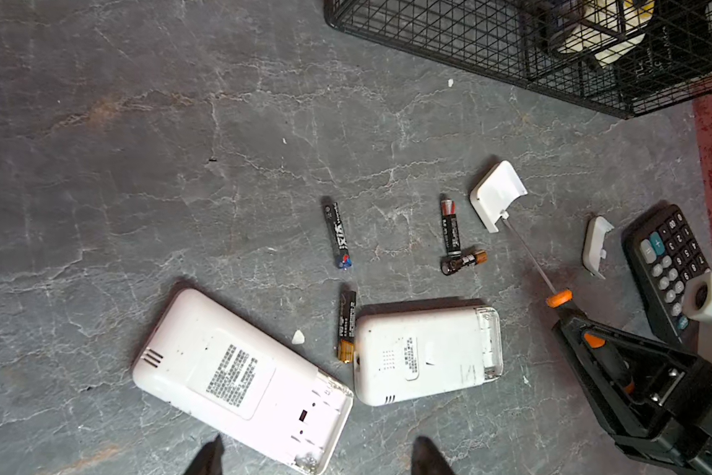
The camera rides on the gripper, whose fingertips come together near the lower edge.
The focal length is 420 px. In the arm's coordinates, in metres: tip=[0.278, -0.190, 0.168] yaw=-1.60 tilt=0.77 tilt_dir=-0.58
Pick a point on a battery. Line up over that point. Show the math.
Battery: pixel (451, 235)
Where the gripper would land: (188, 373)
Offset right in the image ≈ 0.200 m
Offset up in the image ≈ 0.081 m
Image right, in the arm's axes = (cos(yaw), sin(yaw)) = (cos(-1.60), sin(-1.60)) = (-0.029, -1.000)
Image up, in the arm's axes = (-sin(yaw), cos(yaw)) = (1.000, -0.029)
Move = offset right * image right + offset up * image up = 0.200 * (-0.029, -1.000) + 0.081 * (1.000, -0.029) = (0.075, -0.202) m
Goal = tip + move = (0.278, -0.190) + (0.075, -0.202) = (0.353, -0.392) m
Distance to move = sqrt(0.075^2 + (-0.202)^2) = 0.215 m
Lined up before the move (within 0.02 m)? 0.215 >= 0.02, so no
